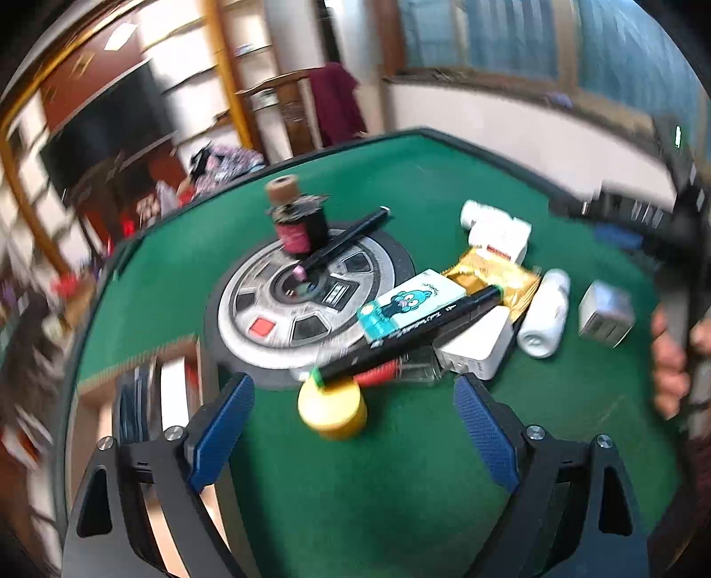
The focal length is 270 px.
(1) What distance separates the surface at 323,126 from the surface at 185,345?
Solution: It's about 113.0 centimeters.
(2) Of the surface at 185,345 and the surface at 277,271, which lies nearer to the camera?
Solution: The surface at 185,345 is the nearer one.
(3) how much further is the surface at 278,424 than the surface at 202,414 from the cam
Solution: The surface at 278,424 sits 9.6 centimeters further back.
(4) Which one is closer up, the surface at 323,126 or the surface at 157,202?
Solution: I'd say the surface at 323,126.
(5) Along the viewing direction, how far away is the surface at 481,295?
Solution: That's 16.8 centimeters.
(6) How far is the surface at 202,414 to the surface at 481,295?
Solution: Looks like 16.9 centimeters.
